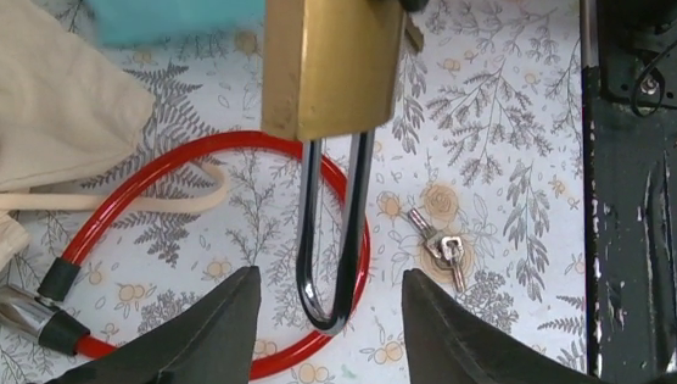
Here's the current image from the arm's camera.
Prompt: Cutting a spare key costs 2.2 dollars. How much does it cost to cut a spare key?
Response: 2.2 dollars

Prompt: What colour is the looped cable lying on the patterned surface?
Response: The looped cable is red.

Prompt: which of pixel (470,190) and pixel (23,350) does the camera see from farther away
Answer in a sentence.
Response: That would be pixel (470,190).

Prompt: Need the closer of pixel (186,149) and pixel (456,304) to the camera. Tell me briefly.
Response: Pixel (456,304).

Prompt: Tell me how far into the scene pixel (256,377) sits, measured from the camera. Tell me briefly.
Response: Close to 33.3 cm.

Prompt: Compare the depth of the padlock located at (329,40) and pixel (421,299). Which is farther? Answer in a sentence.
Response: I think pixel (421,299).

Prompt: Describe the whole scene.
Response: A brass padlock with a long, shiny shackle is in front of the camera, above a white surface with a grey botanical print. A red cable loop, a small pair of keys, and some beige and teal items lie around it. The dark gripper fingers show at the bottom edge, and a scuffed dark structure is on the right.

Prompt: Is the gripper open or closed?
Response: The gripper is open.

